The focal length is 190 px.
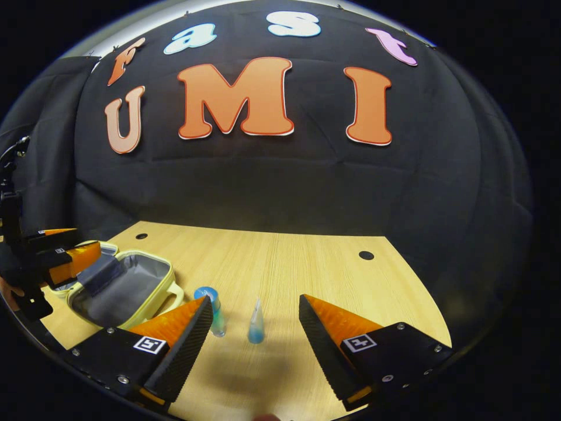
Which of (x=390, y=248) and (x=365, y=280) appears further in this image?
(x=390, y=248)

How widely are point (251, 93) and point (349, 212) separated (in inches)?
20.20

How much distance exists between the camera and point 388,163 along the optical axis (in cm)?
53.1

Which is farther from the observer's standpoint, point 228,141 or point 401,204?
point 401,204

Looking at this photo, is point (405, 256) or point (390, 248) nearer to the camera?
point (390, 248)

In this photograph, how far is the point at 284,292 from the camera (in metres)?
0.411

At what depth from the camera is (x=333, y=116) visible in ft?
1.555

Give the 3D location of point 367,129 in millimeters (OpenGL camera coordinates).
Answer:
(265, 272, -484)

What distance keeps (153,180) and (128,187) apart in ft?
0.467

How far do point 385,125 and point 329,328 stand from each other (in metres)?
0.607

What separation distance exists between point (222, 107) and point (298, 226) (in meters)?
0.498

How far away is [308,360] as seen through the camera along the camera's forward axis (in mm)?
234

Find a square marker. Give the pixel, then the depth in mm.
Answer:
(359, 343), 66 mm

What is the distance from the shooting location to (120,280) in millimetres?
329

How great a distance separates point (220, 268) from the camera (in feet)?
1.571

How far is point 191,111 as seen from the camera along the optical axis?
1.533 feet

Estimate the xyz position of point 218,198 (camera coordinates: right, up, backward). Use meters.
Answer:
(-0.203, 0.049, -0.620)

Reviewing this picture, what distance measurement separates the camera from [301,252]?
1.889ft
